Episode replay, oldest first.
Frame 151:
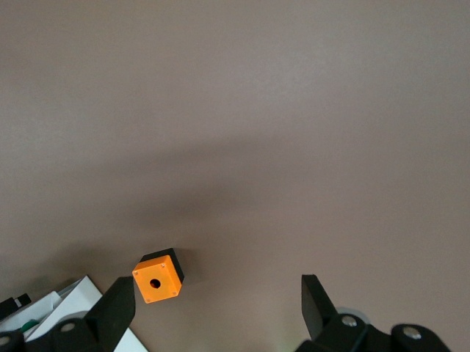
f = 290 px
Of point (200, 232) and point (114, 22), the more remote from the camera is point (200, 232).
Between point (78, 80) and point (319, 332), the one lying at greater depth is point (78, 80).
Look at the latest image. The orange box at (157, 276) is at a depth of 56.7 cm.
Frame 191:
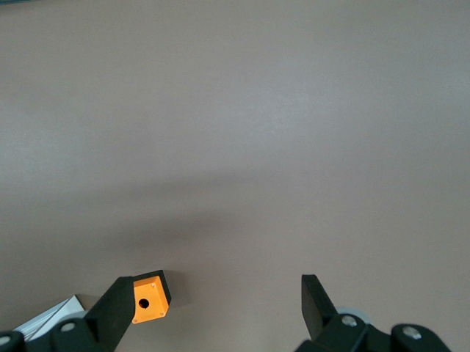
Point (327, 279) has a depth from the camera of 65.1 cm.
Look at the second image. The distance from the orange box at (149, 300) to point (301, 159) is 43.9 cm.
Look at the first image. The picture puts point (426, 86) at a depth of 51.4 cm.
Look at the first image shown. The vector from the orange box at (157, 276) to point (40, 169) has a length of 33.0 cm.
